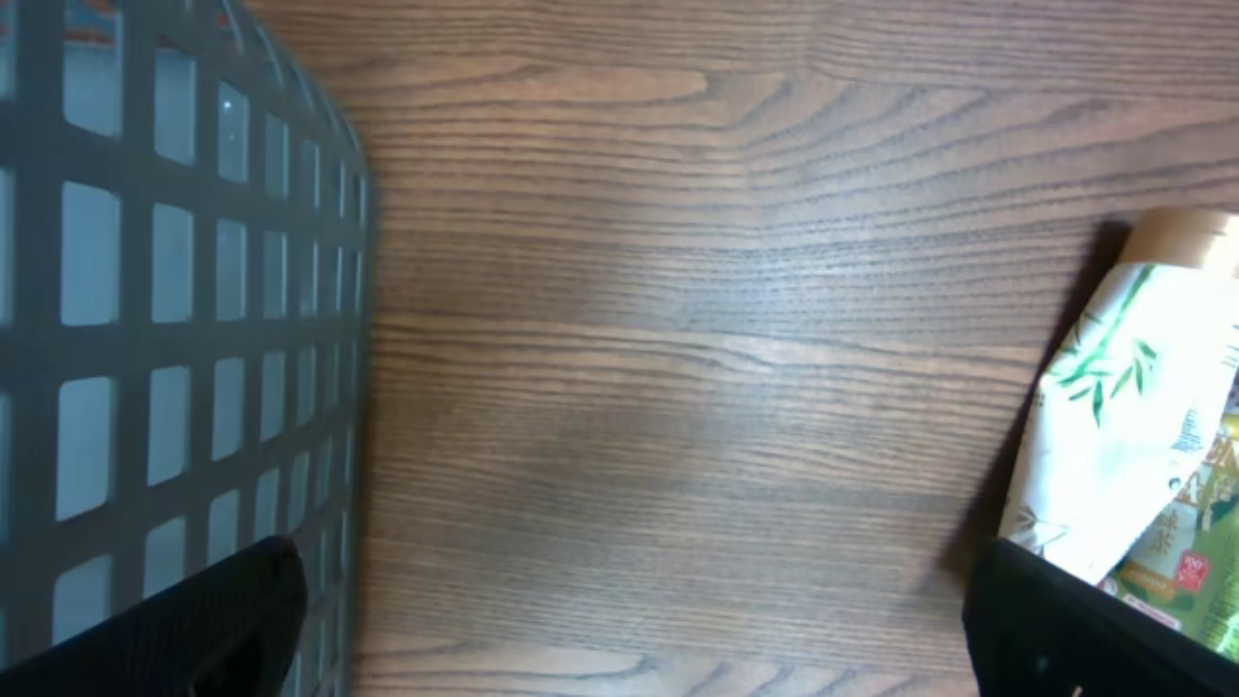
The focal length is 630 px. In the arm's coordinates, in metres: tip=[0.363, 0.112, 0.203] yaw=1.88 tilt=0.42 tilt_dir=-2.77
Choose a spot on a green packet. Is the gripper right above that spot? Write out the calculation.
Green packet: at (1172, 579)
Where the gripper would land: (633, 405)
Offset right in the picture ≈ 0.234 m
Offset up in the picture ≈ -0.069 m
Picture right, in the arm's axes = (cos(yaw), sin(yaw)) = (cos(1.88), sin(1.88)) = (-0.304, 0.953)
Picture up, in the arm's axes = (-sin(yaw), cos(yaw)) = (-0.953, -0.304)
Move = offset right × picture right + offset up × picture up = 0.234 × (-0.304, 0.953) + (-0.069) × (-0.953, -0.304) = (-0.005, 0.244) m
New position = tip + move = (0.363, 0.112) + (-0.005, 0.244) = (0.358, 0.356) m
Distance to move = √((-0.005)² + 0.244²) = 0.244 m
Lined up (within 0.02 m)? 0.244 ≥ 0.02, so no
